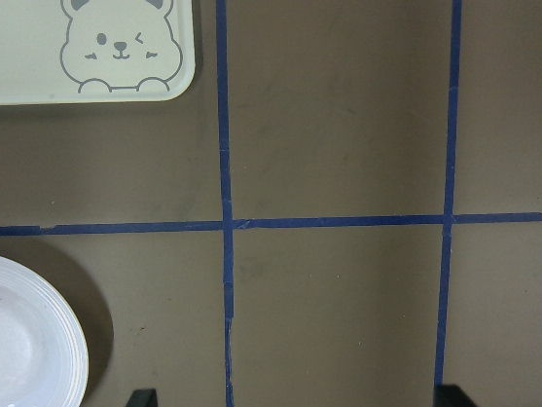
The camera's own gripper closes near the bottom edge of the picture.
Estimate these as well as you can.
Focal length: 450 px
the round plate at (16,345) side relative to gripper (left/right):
left
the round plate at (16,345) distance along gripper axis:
307 millimetres
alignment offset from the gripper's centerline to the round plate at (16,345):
left: 269 millimetres, down: 94 millimetres
